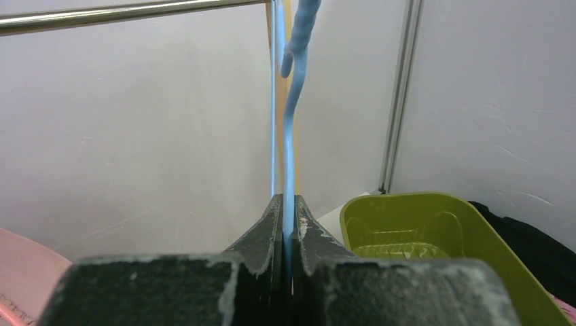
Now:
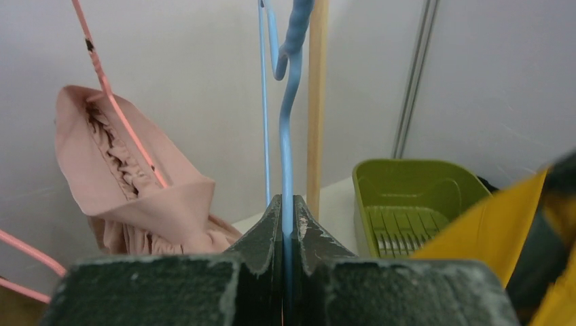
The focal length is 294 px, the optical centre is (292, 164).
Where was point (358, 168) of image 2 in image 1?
[346, 209]
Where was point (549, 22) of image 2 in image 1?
[546, 37]
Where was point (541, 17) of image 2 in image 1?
[537, 32]
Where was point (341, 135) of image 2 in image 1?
[324, 166]
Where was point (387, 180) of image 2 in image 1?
[379, 217]
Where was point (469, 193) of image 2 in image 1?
[470, 227]
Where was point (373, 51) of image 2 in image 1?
[352, 74]
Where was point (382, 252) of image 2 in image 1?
hidden
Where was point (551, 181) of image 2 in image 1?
moved
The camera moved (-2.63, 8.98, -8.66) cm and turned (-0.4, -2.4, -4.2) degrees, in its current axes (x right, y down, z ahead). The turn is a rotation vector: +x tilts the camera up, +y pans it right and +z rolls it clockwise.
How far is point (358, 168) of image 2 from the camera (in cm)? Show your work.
Same point in image 1: (346, 209)
Lens distortion: small
Corrected for the turn = (346, 209) rotated by (0.4, 2.4, 4.2) degrees = (355, 212)
Parallax in y = 212 − 168 = 44 px
Pixels from centre = 212 − 164 = 48 px
Depth = (focal length × move down − pixels from centre × move ahead) ÷ parallax = (294 × 8.98 − 48 × (-8.66)) ÷ 44 = (2640.12 − (-415.68)) ÷ 44 = 3055.8 ÷ 44 = 69.5 cm
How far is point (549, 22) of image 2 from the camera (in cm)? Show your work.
Same point in image 1: (546, 37)
Lens distortion: small
Corrected for the turn = (546, 37) rotated by (0.4, 2.4, 4.2) degrees = (578, 50)
Parallax in x = 578 − 549 = 29 px
Pixels from centre = 578 − 292 = 286 px
Depth = (focal length × move right − pixels from centre × move ahead) ÷ parallax = (294 × (-2.63) − 286 × (-8.66)) ÷ 29 = (-773.22 − (-2476.76)) ÷ 29 = 1703.54 ÷ 29 = 58.7 cm
